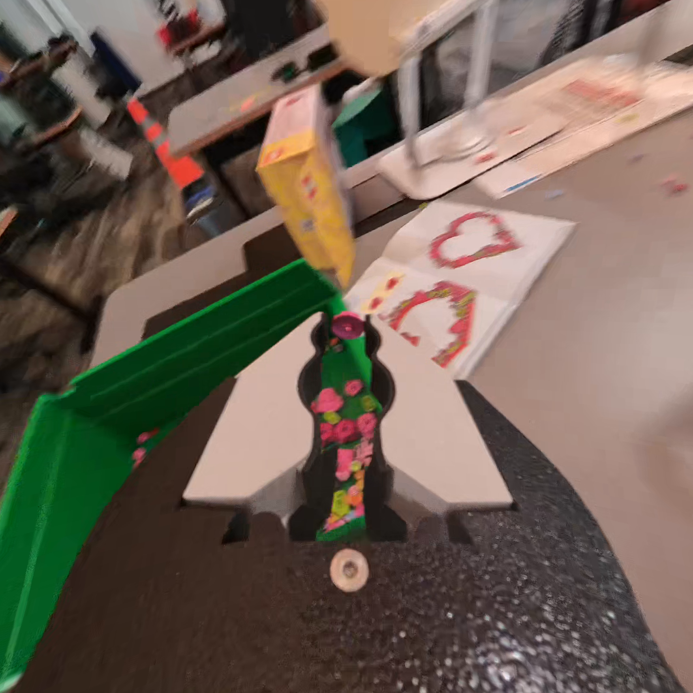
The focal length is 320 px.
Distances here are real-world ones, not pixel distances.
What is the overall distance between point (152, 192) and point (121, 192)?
25.15 inches

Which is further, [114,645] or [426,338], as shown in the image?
[426,338]

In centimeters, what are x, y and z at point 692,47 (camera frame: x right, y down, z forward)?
(47.3, -41.0, 44.1)

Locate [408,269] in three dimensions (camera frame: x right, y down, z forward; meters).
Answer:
(0.072, -0.090, 0.372)

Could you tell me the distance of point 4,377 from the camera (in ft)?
6.930

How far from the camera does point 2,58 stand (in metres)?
4.388

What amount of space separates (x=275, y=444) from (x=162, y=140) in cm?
320.4

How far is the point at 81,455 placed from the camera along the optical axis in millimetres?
294

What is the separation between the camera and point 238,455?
7.2 centimetres

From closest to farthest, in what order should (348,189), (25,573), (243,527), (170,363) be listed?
1. (243,527)
2. (25,573)
3. (170,363)
4. (348,189)

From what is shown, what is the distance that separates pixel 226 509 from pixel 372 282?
1.117 feet

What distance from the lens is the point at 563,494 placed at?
0.212 ft

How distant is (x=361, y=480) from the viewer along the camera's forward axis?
0.842ft

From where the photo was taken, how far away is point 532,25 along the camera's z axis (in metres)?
2.550

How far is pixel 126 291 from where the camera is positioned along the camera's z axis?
1.851 feet

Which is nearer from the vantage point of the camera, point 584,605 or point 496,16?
point 584,605

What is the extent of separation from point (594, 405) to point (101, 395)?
1.403 feet

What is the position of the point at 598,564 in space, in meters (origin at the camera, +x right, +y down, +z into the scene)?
(0.043, 0.037, 0.054)

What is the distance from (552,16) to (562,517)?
3.912 m

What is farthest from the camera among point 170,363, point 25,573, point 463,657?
point 170,363

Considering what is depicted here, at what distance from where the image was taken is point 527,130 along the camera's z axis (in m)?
0.446

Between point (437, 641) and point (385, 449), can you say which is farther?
point (385, 449)

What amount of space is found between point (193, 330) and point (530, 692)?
0.307 metres
